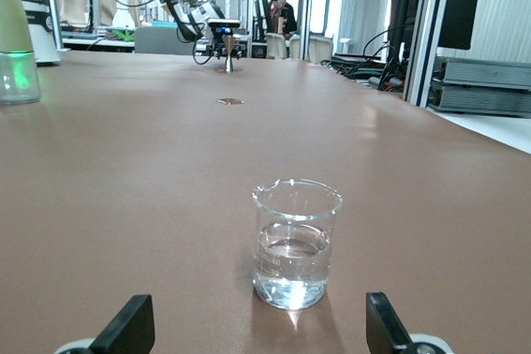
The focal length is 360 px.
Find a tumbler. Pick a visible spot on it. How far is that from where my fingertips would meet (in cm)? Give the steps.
Where the fingertips would meet: at (261, 298), depth ≈ 16.4 cm
Tumbler: at (296, 244), depth ≈ 19.1 cm
Forward = object depth - fingertip depth = 19.1 - 16.4 = 2.7 cm
Right of the fingertips ≈ 1.7 cm
Down from the fingertips ≈ -1.8 cm
Distance = √(forward² + right² + down²) = √(2.7² + 1.7² + (-1.8)²) = 3.7 cm
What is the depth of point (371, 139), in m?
0.546
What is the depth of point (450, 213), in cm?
32.6
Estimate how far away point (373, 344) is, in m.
0.138
